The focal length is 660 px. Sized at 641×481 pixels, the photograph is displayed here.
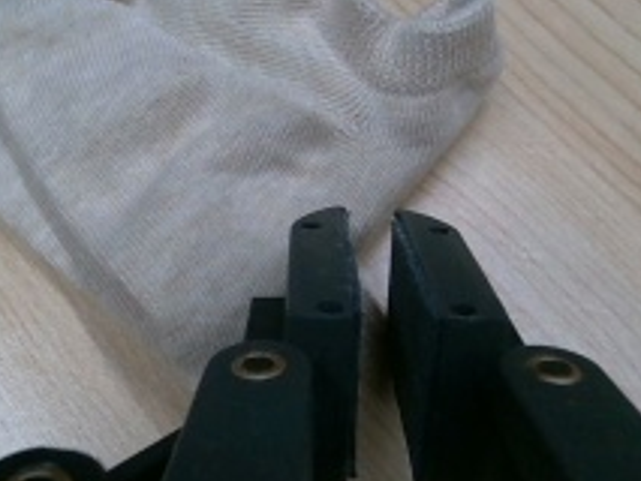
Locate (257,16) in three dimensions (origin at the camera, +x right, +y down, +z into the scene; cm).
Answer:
(-1.1, -4.0, 11.6)

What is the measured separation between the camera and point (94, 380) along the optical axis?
10.4 centimetres

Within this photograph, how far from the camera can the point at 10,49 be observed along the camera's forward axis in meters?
0.11

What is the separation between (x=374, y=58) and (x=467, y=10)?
0.02 m

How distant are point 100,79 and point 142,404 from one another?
0.05 m

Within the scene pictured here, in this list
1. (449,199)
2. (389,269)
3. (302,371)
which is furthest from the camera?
(449,199)

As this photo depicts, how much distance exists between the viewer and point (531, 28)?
142mm

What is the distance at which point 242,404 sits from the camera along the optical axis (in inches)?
2.38

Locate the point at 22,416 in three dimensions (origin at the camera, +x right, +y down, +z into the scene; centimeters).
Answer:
(-4.6, 2.7, 10.1)

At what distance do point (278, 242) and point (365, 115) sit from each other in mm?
26

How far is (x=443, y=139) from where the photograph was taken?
4.89 inches

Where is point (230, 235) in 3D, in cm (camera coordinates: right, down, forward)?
(-1.4, -0.1, 9.9)

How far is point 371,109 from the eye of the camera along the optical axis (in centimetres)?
10.8

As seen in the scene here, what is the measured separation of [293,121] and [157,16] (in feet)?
0.10

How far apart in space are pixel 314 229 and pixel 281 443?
0.04 meters

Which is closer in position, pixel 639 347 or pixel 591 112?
pixel 639 347

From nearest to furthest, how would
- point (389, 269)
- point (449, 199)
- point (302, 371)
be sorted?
point (302, 371)
point (389, 269)
point (449, 199)

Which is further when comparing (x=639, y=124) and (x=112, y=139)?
(x=639, y=124)

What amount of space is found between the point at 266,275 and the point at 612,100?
84 mm

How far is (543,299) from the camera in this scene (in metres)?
0.11

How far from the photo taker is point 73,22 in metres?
0.11

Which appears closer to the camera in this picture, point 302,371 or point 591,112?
point 302,371

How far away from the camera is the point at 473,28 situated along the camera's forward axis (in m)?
0.10
